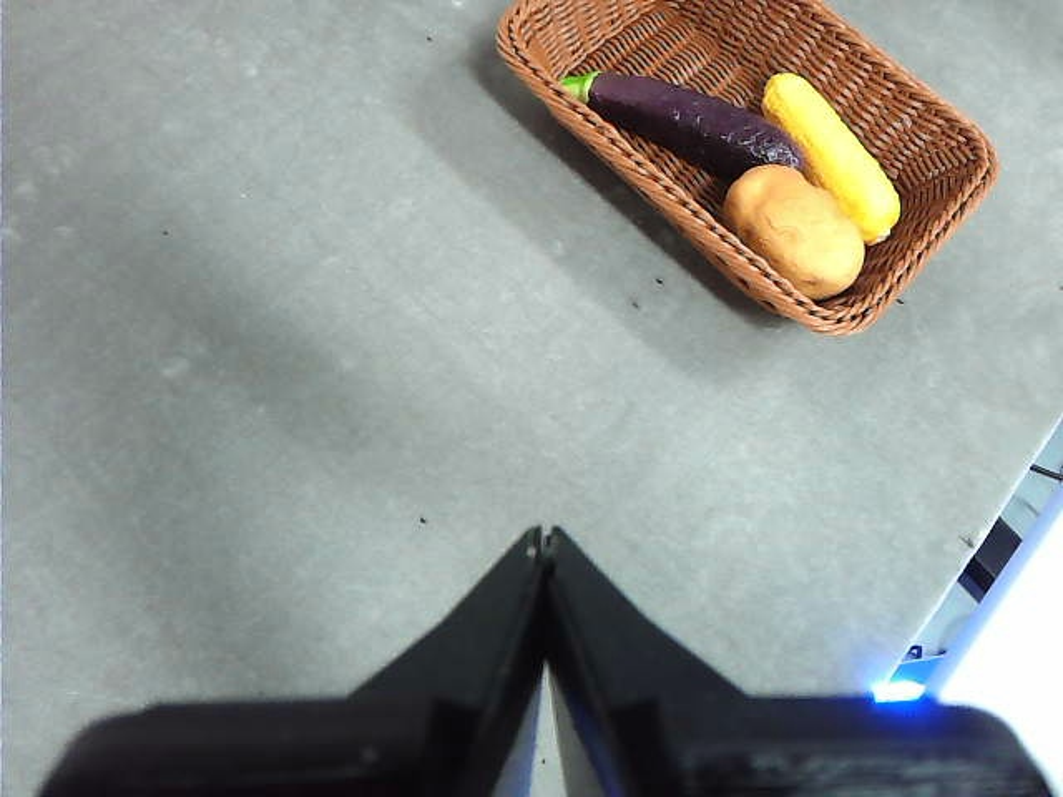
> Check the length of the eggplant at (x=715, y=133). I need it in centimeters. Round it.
The estimate for the length of the eggplant at (x=715, y=133) is 14 cm.
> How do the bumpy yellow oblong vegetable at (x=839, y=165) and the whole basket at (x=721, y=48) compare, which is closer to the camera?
Of the bumpy yellow oblong vegetable at (x=839, y=165) and the whole basket at (x=721, y=48), the one in front from the camera's view is the bumpy yellow oblong vegetable.
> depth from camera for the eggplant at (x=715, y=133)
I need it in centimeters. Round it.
From the lens, the eggplant at (x=715, y=133) is about 48 cm away.
